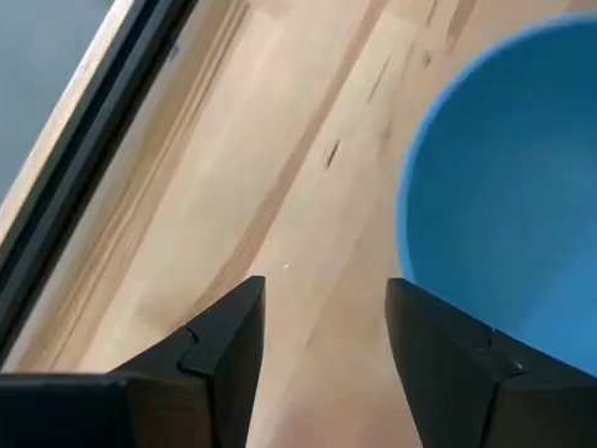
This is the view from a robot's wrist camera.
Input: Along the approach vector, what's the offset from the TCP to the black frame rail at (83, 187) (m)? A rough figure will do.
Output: 0.11
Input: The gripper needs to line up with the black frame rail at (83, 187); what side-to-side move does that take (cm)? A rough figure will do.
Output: left: 12
